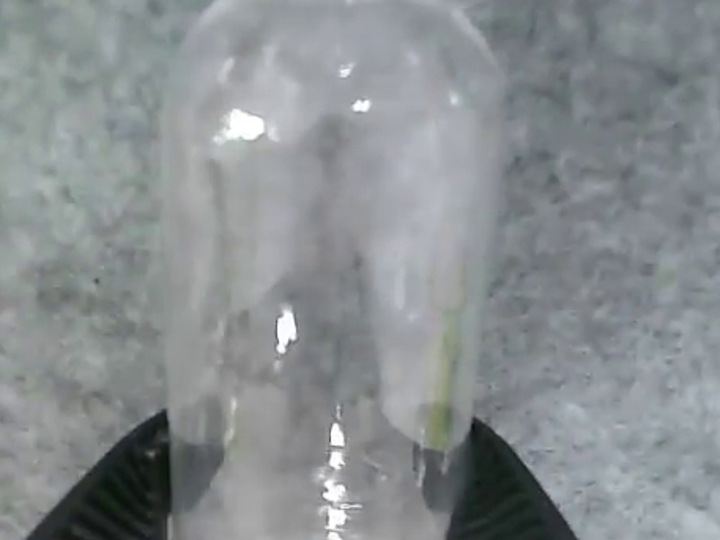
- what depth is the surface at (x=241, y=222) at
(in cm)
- From the lens, the surface at (x=241, y=222) is about 10.4 centimeters away.
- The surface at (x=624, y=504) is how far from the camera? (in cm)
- The distance from the camera to the surface at (x=624, y=504) is 13.6 centimeters.
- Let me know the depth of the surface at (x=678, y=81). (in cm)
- The surface at (x=678, y=81) is at a depth of 11.3 centimeters.
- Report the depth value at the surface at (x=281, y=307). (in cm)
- By my estimate, the surface at (x=281, y=307) is 10.8 centimeters from the camera.
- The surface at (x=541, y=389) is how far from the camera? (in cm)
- The surface at (x=541, y=389) sits 12.7 centimeters from the camera.
